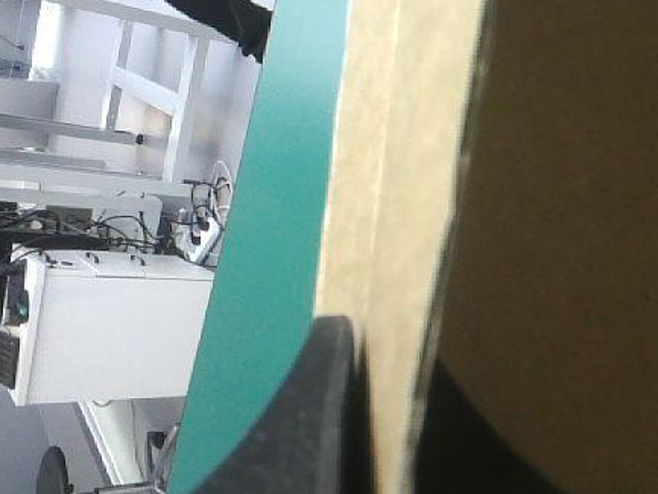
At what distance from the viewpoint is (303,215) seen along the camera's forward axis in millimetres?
463

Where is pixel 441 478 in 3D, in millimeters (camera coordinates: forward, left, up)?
(76, -11, -22)

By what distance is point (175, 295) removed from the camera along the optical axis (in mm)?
2303

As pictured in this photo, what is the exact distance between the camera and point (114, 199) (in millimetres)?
2726

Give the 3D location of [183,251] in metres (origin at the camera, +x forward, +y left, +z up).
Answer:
(2.707, 0.516, -0.014)

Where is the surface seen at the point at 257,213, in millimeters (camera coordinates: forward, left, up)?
(515, 49, 23)

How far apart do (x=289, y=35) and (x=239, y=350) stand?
0.220 meters

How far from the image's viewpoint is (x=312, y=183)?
45.3 cm

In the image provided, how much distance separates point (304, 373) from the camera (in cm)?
9.9

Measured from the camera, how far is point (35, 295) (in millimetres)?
2064

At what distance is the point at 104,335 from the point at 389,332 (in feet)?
7.241

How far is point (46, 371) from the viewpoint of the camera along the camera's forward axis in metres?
2.107

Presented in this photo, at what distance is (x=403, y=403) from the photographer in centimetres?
8.4

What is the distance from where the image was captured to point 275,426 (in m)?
0.087

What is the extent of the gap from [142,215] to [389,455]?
2776 mm

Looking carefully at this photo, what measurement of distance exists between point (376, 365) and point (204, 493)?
0.026 m

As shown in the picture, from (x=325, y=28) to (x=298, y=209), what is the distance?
0.368 ft
